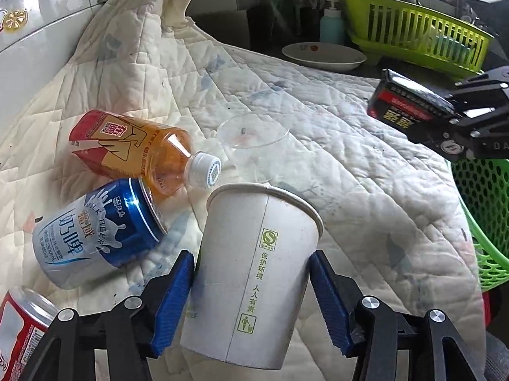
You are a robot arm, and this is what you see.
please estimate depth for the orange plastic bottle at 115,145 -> Seen from the camera, the orange plastic bottle at 115,145 lies at a depth of 0.197 m.
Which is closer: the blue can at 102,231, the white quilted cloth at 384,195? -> The nearer to the camera, of the blue can at 102,231 and the white quilted cloth at 384,195, is the blue can.
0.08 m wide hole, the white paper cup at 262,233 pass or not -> yes
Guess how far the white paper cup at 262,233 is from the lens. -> The distance between the lens and the white paper cup at 262,233 is 0.101 m.
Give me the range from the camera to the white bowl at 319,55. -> The distance from the camera to the white bowl at 319,55 is 0.491 m.
